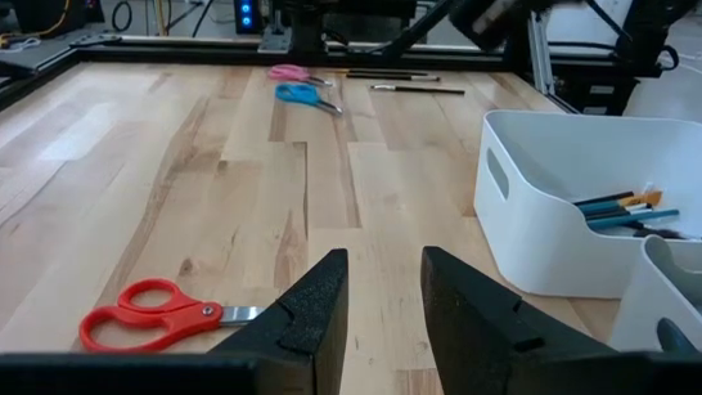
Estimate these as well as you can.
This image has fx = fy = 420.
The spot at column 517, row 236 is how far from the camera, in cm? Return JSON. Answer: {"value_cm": 29.1}
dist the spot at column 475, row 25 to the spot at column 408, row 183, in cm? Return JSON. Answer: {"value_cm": 16.4}
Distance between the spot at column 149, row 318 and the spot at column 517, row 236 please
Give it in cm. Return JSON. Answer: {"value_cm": 24.3}
